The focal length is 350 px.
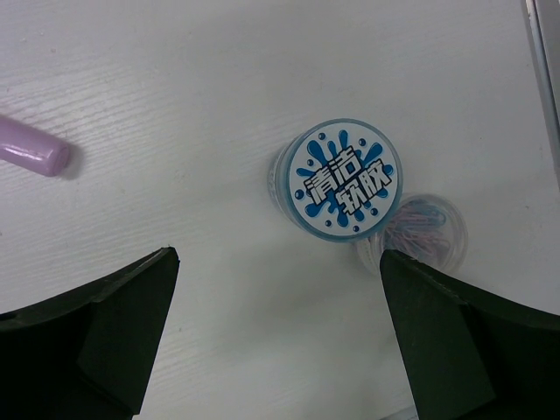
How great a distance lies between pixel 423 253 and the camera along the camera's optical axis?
22.0 cm

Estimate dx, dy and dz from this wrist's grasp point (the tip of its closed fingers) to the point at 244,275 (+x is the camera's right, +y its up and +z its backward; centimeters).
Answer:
(-2.3, -2.6, -9.3)

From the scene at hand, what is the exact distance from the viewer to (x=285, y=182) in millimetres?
173

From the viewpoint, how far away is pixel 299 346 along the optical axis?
251 mm

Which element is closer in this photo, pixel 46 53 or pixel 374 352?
pixel 46 53

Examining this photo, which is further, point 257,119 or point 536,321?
point 257,119

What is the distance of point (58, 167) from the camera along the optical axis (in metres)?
0.208

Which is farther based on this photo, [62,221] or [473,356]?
[62,221]

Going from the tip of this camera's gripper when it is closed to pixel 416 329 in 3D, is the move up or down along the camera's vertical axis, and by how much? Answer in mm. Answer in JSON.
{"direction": "down", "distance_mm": 18}

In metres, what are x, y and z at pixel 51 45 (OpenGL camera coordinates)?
(-0.142, 0.103, -0.214)

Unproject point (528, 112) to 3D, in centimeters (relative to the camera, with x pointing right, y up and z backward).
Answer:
(19.5, 7.5, -26.4)

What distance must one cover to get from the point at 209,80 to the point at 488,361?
216mm

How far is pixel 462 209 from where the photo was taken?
0.858 feet

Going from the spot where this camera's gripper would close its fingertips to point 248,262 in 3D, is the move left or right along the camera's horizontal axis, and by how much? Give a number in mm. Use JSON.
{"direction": "left", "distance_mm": 20}

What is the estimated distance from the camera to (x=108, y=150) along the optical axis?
22.3 centimetres

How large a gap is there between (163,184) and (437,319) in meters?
0.187

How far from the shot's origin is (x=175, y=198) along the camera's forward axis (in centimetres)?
23.1

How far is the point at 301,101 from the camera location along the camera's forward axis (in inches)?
9.40

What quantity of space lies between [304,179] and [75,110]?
15.8 centimetres

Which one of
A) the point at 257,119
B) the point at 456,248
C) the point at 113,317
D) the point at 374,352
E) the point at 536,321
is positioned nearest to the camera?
the point at 536,321

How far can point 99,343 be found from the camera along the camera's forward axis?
0.087 m

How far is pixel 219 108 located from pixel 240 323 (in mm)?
149

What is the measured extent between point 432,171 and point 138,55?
0.221 m

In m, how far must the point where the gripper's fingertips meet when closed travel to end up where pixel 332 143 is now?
0.065

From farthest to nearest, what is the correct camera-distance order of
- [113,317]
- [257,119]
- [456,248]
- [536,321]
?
[257,119], [456,248], [113,317], [536,321]

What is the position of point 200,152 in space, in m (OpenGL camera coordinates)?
(-0.051, 0.038, -0.232)

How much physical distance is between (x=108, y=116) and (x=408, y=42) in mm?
214
